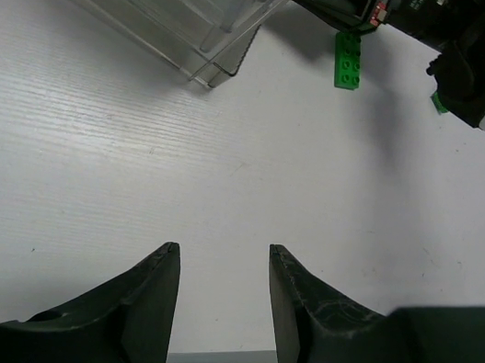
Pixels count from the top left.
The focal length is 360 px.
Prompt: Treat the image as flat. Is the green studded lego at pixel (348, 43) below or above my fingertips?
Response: Above

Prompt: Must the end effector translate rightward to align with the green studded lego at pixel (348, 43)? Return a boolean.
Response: True

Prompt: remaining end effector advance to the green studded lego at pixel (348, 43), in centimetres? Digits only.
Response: 35.2

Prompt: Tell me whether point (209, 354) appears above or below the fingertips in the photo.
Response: Below

